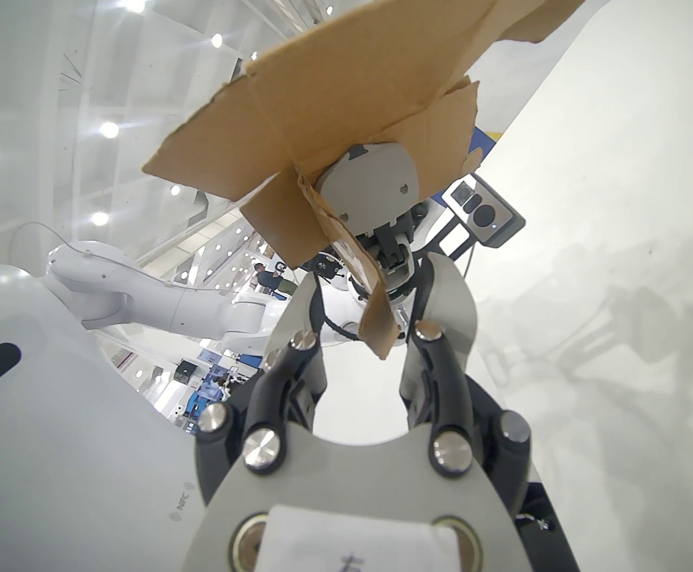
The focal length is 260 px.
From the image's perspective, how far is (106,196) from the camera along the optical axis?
3.632 meters

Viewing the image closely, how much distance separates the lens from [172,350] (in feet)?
15.259

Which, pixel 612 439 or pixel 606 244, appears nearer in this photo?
pixel 612 439

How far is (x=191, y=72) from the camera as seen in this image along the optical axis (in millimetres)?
3917

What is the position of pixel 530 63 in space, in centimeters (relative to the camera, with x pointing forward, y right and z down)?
(221.0, 153.2, -184.2)

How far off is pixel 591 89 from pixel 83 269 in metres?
0.832

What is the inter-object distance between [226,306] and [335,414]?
2058 mm

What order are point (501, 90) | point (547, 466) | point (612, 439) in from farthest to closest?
point (501, 90) > point (547, 466) > point (612, 439)

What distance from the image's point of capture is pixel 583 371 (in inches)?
8.86

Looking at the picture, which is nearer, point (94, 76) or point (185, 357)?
point (94, 76)

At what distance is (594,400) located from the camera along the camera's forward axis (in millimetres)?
207

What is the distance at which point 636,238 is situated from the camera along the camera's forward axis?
0.783 feet

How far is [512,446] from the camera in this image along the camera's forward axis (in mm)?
62

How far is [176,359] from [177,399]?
2.611ft

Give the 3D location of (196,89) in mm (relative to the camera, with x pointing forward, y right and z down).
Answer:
(4147, -2691, -3077)

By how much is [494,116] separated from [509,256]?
263.9cm

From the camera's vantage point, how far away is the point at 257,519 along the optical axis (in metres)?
0.048
